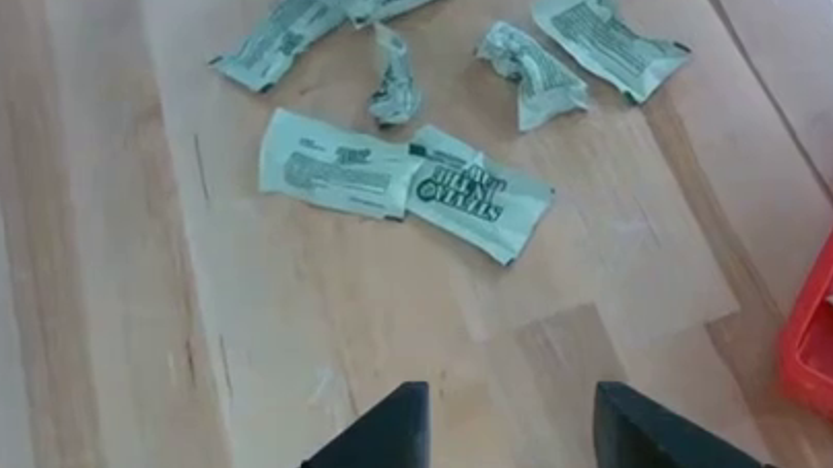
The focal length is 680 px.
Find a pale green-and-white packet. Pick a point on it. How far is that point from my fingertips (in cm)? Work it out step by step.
Where the fingertips would meet: pixel (529, 420), depth ≈ 10.9 cm
Pale green-and-white packet: pixel (551, 87), depth ≈ 24.8 cm
Ahead = object depth - fingertip depth = 24.8 - 10.9 = 13.9 cm
Right of the fingertips ≈ 2.2 cm
Down from the fingertips ≈ -9.9 cm
Straight-line distance = √(ahead² + right² + down²) = √(13.9² + 2.2² + (-9.9)²) = 17.2 cm
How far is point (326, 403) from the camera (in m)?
0.23
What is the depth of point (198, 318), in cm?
24.4
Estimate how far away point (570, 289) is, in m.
0.23
